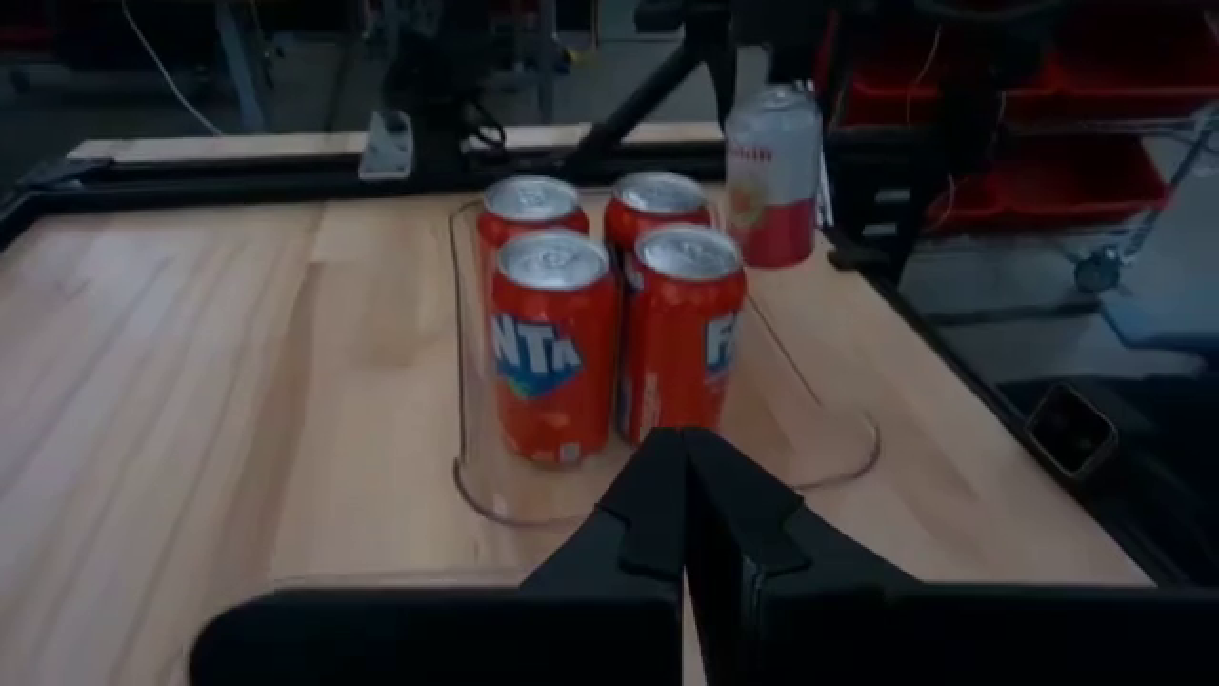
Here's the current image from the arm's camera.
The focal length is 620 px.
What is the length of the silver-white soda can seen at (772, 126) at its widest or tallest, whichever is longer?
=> 127 mm.
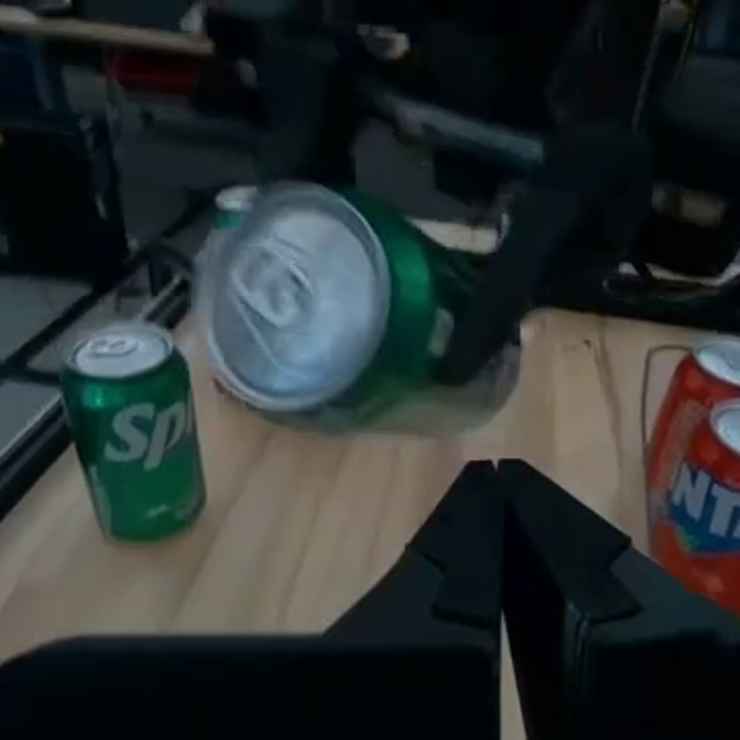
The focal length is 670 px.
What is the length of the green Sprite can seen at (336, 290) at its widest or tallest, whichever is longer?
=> 90 mm.
